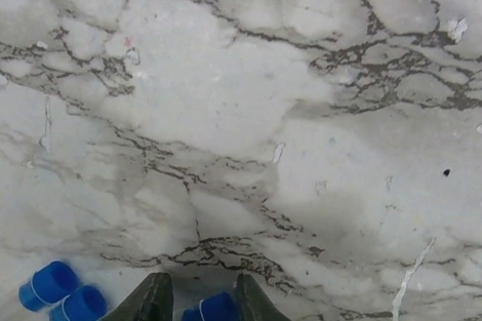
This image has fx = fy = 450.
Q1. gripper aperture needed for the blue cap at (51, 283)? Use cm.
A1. 1.2 centimeters.

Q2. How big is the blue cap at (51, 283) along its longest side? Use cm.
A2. 2.0 centimeters.

